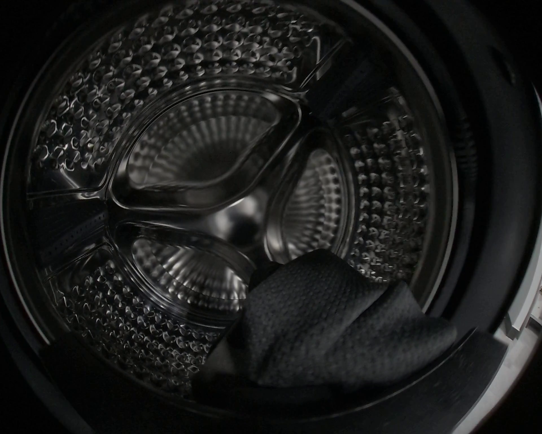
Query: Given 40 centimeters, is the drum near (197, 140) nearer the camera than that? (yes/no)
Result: yes
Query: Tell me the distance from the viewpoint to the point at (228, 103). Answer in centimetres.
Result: 21.5 centimeters
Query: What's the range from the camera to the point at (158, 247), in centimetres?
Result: 22.6 centimeters
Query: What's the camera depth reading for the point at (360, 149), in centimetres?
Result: 23.8 centimeters
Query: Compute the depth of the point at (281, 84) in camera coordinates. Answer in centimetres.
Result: 20.5 centimeters
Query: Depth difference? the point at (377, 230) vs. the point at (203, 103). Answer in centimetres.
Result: 4.3 centimeters
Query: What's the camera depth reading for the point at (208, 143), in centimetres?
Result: 22.2 centimeters
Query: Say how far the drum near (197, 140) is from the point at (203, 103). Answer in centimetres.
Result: 7.0 centimeters
